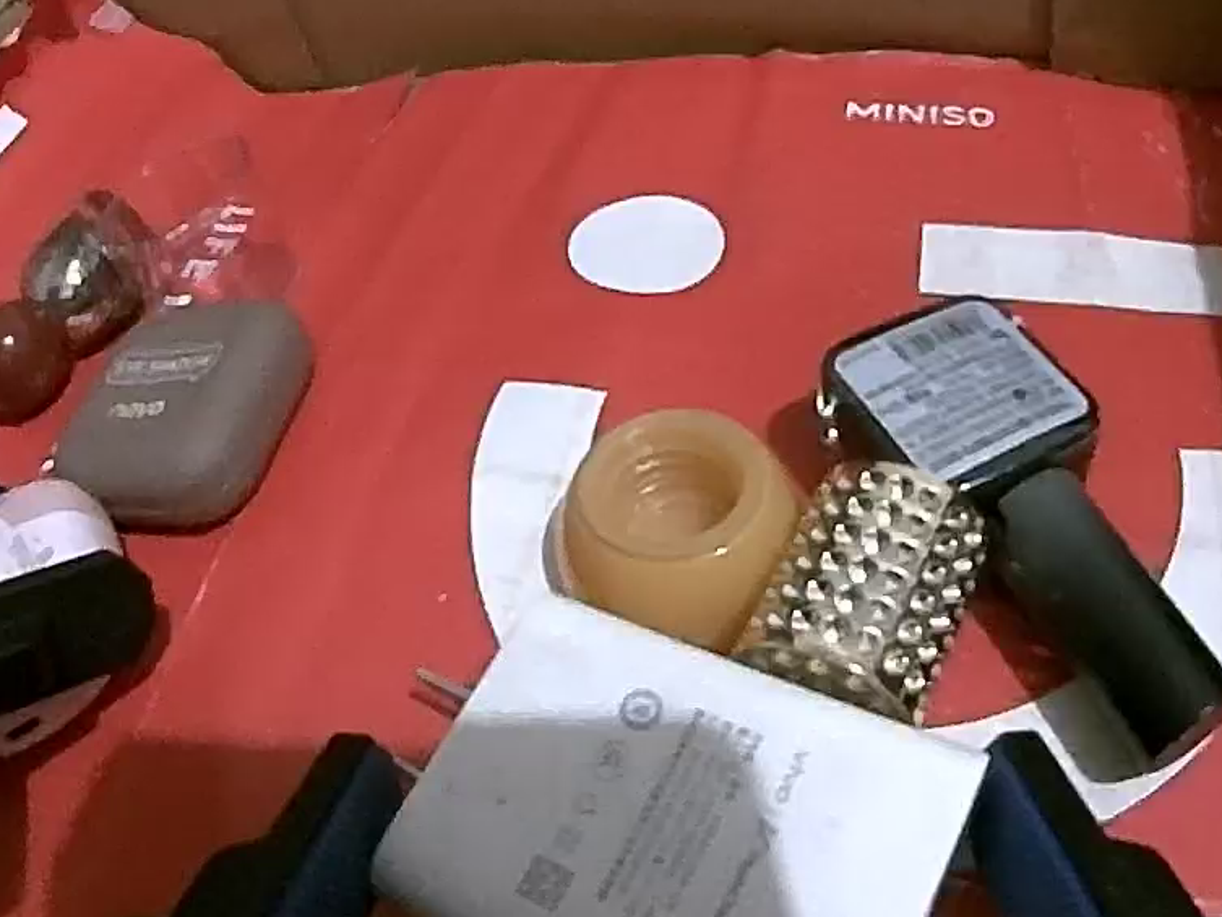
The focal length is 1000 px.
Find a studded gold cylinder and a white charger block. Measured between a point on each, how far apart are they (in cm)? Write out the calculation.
Studded gold cylinder: at (859, 612), depth ≈ 11.7 cm
White charger block: at (697, 854), depth ≈ 9.5 cm
Gap across the image ≈ 3.0 cm
Depth gap = 11.7 - 9.5 = 2.2 cm
Distance = sqrt(gap across the image^2 + depth gap^2) = sqrt(3.0^2 + 2.2^2) = 3.7 cm
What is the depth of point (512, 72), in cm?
25.4
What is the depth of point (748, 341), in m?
0.18
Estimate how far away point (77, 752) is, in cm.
14.3
